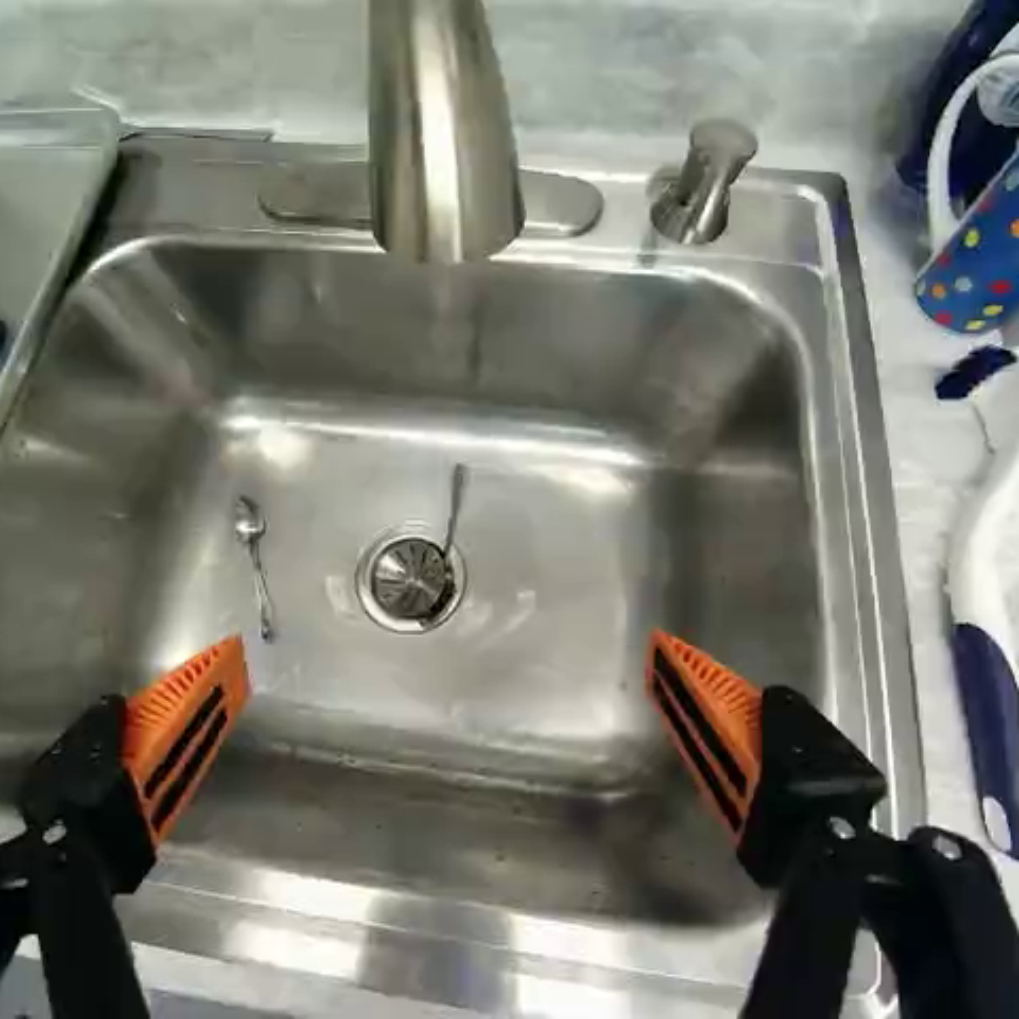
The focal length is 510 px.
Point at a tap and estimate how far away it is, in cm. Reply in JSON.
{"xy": [444, 149], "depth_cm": 15.2}
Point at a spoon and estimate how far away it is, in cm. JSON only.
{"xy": [249, 525], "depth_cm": 53.2}
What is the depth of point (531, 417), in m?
0.527
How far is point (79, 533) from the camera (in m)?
0.418
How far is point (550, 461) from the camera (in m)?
0.527
